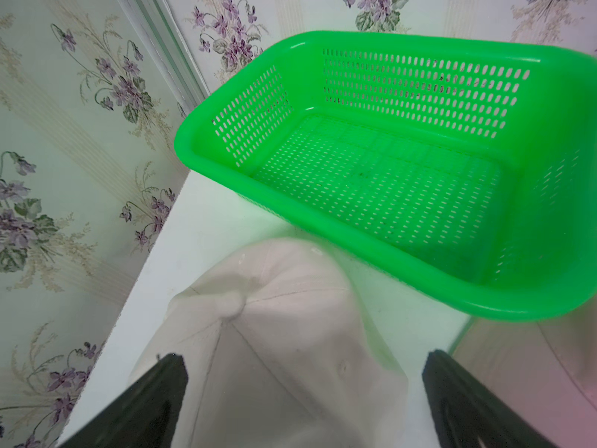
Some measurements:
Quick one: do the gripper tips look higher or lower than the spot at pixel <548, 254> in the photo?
lower
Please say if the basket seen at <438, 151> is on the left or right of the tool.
right
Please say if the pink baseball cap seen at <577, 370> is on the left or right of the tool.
right
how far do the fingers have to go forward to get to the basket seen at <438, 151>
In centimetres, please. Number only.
25.4
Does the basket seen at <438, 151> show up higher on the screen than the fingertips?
yes
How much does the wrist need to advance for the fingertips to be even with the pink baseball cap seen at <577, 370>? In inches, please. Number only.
1.5
